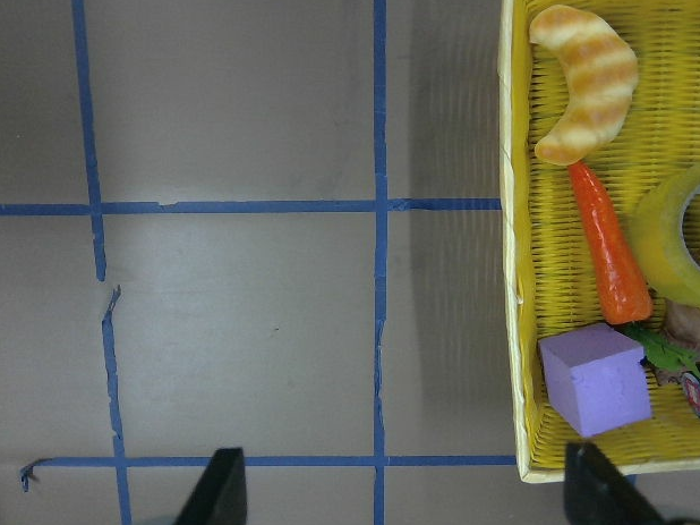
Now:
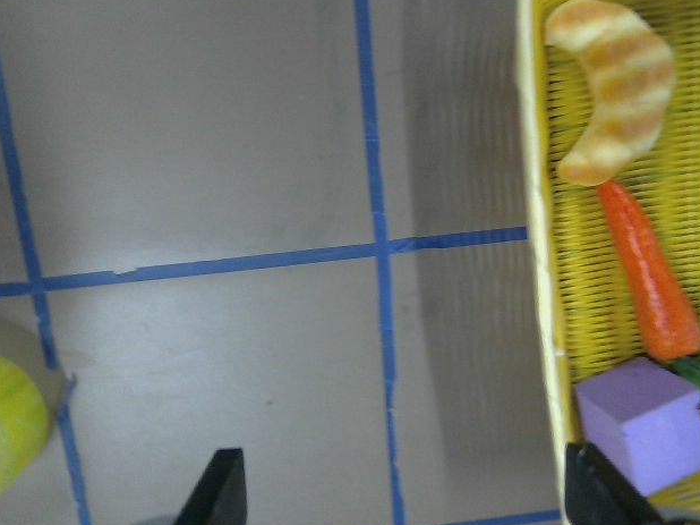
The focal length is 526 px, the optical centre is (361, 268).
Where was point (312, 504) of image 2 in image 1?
[303, 422]
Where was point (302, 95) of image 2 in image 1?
[326, 71]
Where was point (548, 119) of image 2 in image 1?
[530, 107]
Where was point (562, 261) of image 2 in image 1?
[535, 231]
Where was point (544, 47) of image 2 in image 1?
[529, 45]
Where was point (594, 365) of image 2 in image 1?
[558, 325]
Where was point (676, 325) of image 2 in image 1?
[628, 293]
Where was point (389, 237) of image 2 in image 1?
[388, 196]
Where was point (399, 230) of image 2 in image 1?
[397, 191]
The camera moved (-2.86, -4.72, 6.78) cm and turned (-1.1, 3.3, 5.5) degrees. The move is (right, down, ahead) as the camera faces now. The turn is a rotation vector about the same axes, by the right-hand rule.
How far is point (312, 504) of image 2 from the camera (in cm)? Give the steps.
Match in image 1: (303, 422)
Lens distortion: small
Corrected for the turn = (303, 422) rotated by (1.1, -3.3, -5.5) degrees = (287, 418)
Shift in y = 418 − 504 = -86 px
Pixels from centre = 418 − 268 = 150 px
Depth = (focal length × move down − pixels from centre × move ahead) / shift = (526 × (-4.72) − 150 × 6.78) / (-86) = (-2482.72 − 1017) / (-86) = -3499.72 / (-86) = 40.7 cm
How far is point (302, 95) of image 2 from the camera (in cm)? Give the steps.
Match in image 1: (326, 71)
Lens distortion: small
Corrected for the turn = (326, 71) rotated by (1.1, -3.3, -5.5) degrees = (276, 64)
Shift in y = 64 − 95 = -31 px
Pixels from centre = 64 − 268 = -204 px
Depth = (focal length × move down − pixels from centre × move ahead) / shift = (526 × (-4.72) − (-204) × 6.78) / (-31) = (-2482.72 − (-1383.12)) / (-31) = -1099.6 / (-31) = 35.5 cm
